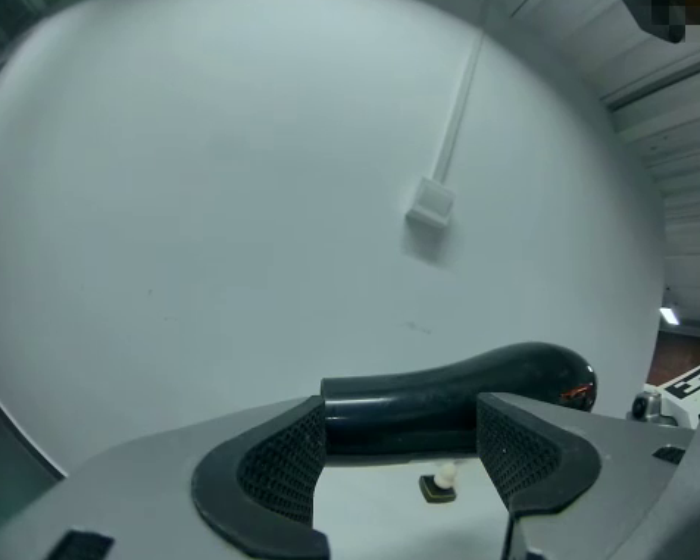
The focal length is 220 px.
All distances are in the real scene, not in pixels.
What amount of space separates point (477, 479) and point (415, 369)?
31.5 centimetres

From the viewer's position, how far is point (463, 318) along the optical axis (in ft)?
1.516

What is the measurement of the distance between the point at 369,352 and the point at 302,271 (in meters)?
0.212

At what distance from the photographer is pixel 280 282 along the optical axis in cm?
43.4

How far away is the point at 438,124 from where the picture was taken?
458mm

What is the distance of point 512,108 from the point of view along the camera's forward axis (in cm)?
47.7

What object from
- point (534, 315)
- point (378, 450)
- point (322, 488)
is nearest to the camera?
point (378, 450)

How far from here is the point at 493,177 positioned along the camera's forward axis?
47.0 cm

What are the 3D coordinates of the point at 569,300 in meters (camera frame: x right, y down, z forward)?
(0.691, 0.060, 0.493)

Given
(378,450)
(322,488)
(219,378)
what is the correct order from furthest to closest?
(219,378), (322,488), (378,450)

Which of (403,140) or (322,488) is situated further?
(403,140)

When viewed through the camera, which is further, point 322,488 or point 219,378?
point 219,378

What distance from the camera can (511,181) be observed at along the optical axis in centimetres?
47.4

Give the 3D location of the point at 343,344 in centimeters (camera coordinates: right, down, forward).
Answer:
(-1.6, 13.0, 44.1)

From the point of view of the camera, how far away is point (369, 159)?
0.447m

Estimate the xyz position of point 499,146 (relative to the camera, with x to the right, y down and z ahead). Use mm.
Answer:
(389, -379, 471)

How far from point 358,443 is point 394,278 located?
38.2 centimetres

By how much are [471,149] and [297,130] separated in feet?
1.362

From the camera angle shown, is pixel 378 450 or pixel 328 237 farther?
pixel 328 237

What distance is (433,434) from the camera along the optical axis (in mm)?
86

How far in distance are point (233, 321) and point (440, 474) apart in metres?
0.503

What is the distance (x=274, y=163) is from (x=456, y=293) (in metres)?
0.480

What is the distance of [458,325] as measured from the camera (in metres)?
0.461
